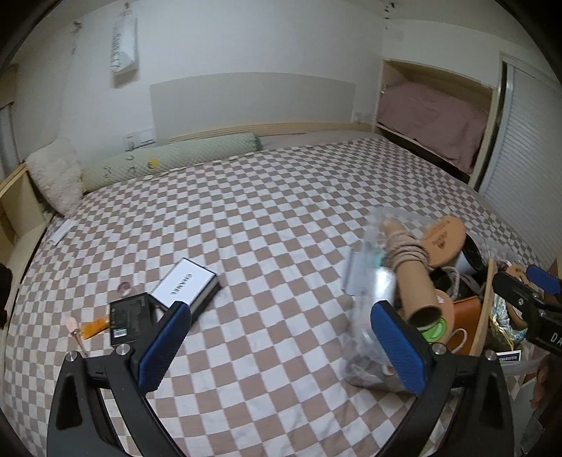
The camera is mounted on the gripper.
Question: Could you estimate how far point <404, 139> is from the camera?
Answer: 116.7 cm.

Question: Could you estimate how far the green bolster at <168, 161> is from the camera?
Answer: 82.4 cm.

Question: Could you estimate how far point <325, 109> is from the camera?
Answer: 110.9 cm.

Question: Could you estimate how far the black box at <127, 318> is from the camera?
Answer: 31.6 cm.

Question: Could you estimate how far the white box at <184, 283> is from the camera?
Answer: 38.2 cm.

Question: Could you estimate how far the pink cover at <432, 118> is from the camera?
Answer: 85.1 cm.

